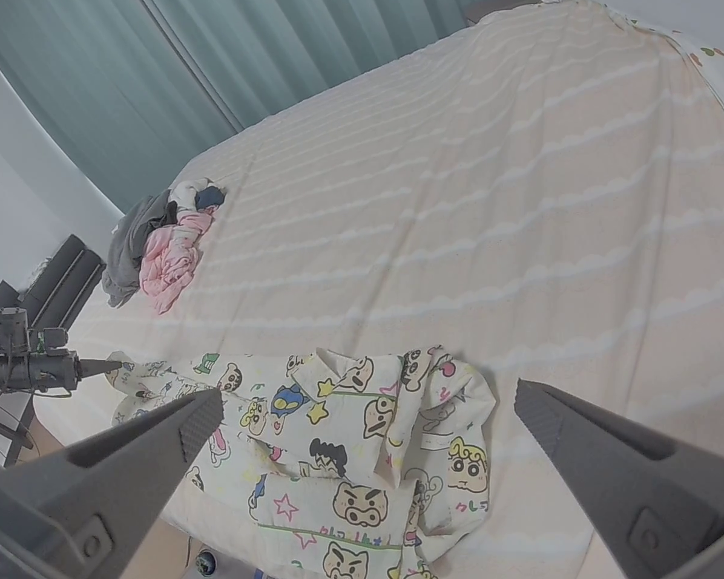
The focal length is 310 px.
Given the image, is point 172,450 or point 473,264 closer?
point 172,450

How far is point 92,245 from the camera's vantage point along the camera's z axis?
2.07 metres

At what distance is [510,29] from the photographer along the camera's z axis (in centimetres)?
50.8

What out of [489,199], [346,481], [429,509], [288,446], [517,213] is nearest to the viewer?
[429,509]

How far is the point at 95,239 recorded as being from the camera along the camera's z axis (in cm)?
209.2

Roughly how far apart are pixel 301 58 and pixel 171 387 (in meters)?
1.53

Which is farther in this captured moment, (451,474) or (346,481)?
(346,481)

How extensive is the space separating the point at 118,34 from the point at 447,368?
2229mm

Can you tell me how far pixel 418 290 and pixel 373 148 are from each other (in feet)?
1.34

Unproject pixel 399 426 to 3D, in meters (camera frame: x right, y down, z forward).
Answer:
(0.030, 0.114, 0.254)

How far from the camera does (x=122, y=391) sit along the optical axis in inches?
18.64

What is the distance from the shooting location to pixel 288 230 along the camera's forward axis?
595mm

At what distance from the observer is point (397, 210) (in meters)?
0.47

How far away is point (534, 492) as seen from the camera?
0.678 ft

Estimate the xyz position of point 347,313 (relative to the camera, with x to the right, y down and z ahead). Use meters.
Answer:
(-0.018, 0.031, 0.403)

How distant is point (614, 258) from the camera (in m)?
0.25

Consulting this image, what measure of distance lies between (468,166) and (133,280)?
903mm

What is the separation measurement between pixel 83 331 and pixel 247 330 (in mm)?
859

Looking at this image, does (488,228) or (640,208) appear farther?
(488,228)

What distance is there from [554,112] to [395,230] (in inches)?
10.94

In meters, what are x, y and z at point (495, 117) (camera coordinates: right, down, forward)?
(0.221, -0.274, 0.436)

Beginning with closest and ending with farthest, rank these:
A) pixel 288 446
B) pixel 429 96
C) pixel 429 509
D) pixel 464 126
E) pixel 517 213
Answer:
pixel 429 509 < pixel 288 446 < pixel 517 213 < pixel 464 126 < pixel 429 96

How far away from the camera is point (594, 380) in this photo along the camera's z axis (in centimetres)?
22.2
